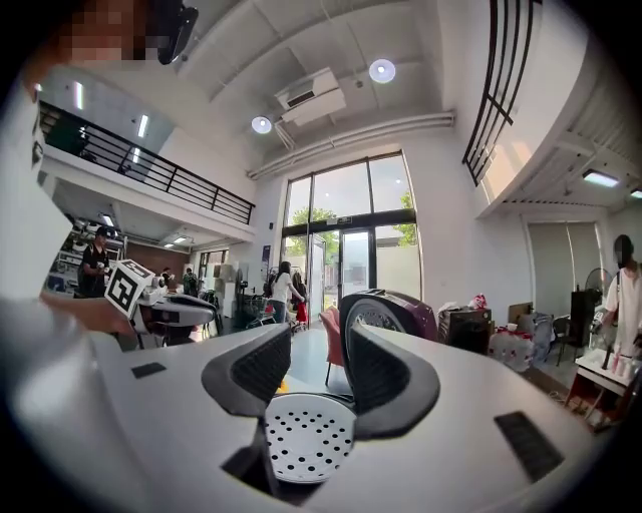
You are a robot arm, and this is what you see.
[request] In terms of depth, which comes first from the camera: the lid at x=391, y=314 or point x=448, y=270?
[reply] The lid at x=391, y=314 sits closer.
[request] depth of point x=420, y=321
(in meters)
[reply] Looks like 0.165 meters.
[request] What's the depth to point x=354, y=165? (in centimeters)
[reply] About 385.3 centimeters.
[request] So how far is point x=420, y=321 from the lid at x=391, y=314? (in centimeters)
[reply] My estimate is 5.2 centimeters.
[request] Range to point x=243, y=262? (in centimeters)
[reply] That's 457.2 centimeters.
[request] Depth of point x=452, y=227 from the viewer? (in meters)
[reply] I'd say 2.309 meters.
